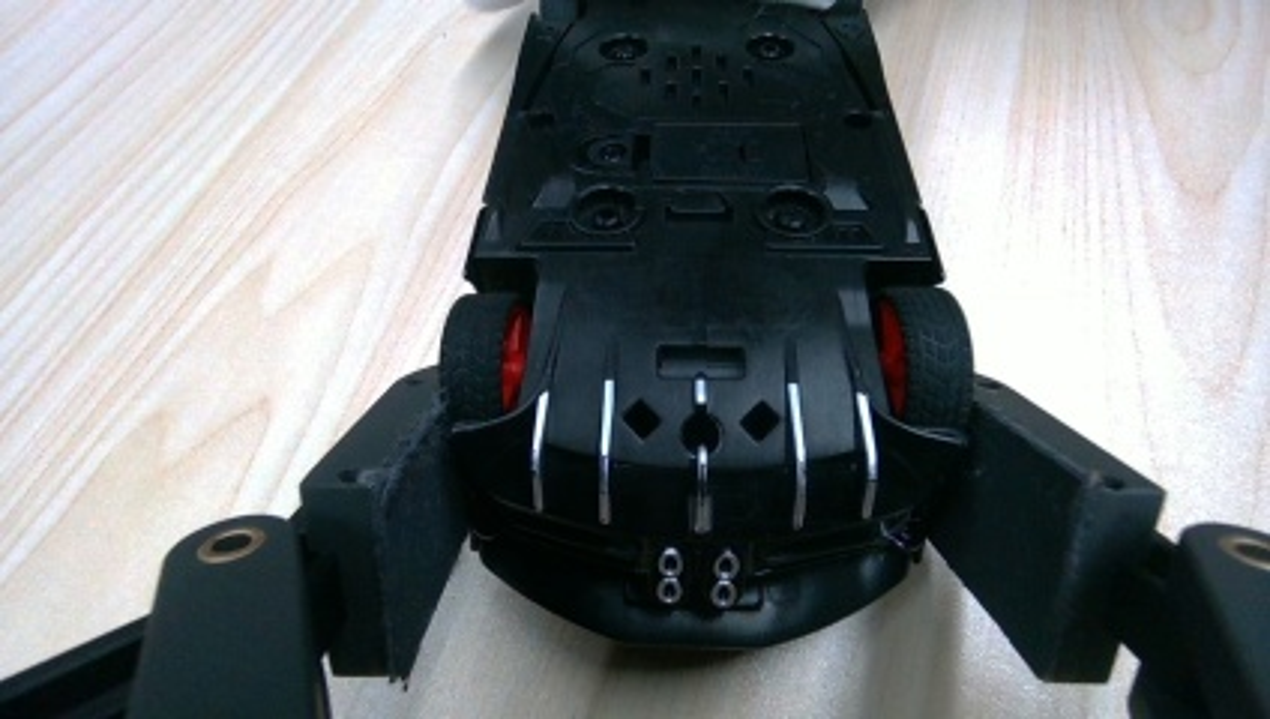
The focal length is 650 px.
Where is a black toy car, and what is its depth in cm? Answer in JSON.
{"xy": [708, 375], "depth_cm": 7.2}
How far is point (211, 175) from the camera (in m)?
0.17
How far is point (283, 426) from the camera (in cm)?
13.0
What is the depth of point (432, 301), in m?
0.14
